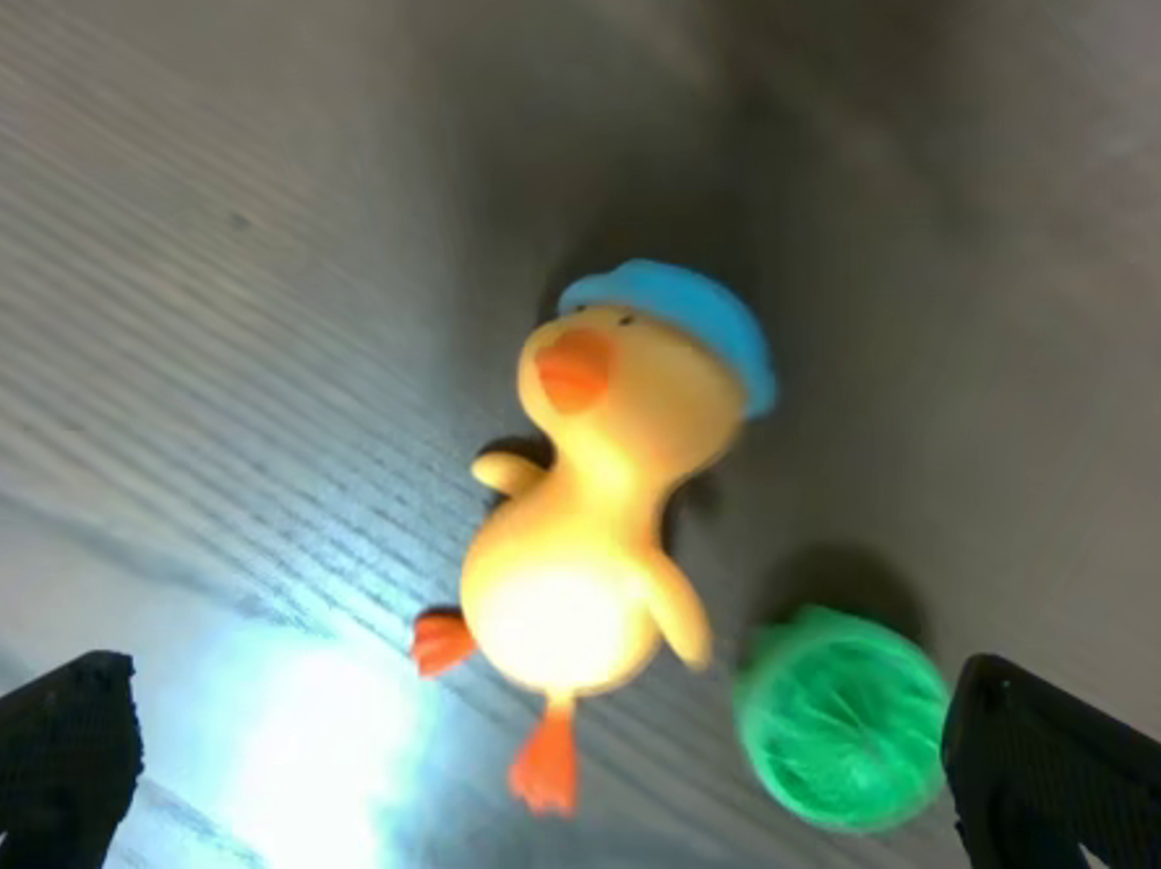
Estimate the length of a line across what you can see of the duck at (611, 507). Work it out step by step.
Real span ≈ 12.7 cm
Endpoints: (511, 786), (696, 273)
Span in pixels = √((696 − 511)² + (786 − 273)²) = 545 px
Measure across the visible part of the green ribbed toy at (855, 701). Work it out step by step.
Real span ≈ 5.2 cm
Endpoints: (798, 816), (890, 631)
Span in pixels = √((890 − 798)² + (816 − 631)²) = 207 px
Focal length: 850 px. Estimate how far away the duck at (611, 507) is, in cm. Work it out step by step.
Distance = focal length × real span / span in pixels = 850 × 12.7 / 545 = 19.8 cm
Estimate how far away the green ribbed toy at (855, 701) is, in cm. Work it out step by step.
Distance = focal length × real span / span in pixels = 850 × 5.2 / 207 = 21.4 cm
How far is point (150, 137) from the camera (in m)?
0.23
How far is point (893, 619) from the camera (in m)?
0.24
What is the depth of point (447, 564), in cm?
23.3
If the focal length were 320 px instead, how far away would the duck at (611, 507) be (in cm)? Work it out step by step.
Distance = focal length × real span / span in pixels = 320 × 12.7 / 545 = 7.5 cm
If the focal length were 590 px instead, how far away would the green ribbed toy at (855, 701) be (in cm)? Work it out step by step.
Distance = focal length × real span / span in pixels = 590 × 5.2 / 207 = 14.8 cm
